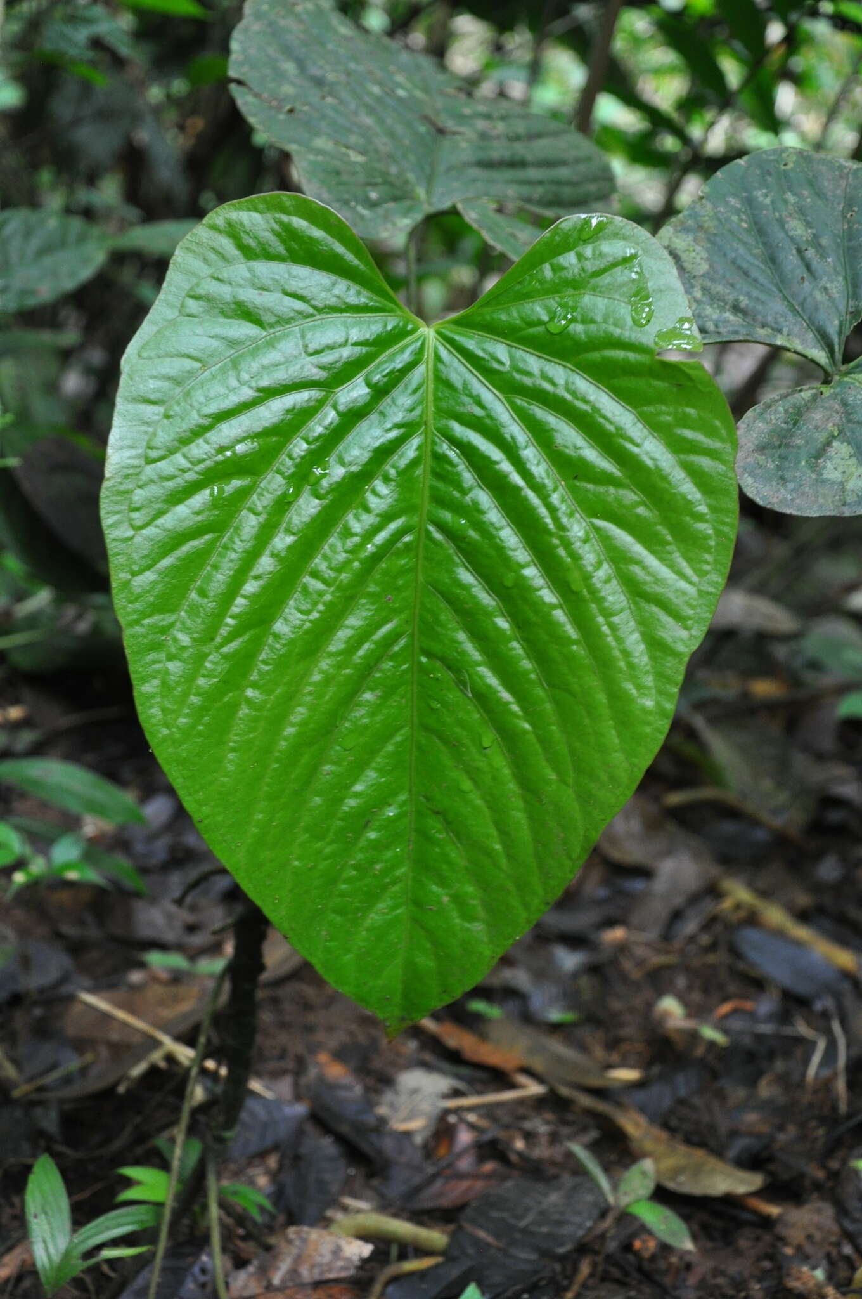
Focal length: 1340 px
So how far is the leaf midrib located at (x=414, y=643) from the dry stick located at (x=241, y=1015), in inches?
~7.1 inches

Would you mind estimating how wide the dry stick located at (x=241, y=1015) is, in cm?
~1.2 centimeters

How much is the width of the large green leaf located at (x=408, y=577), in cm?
~22.4 centimeters

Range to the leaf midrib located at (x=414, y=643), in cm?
~38.5 centimeters

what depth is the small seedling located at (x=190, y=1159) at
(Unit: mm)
~508 millimeters

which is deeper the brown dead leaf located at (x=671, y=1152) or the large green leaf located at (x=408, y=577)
the brown dead leaf

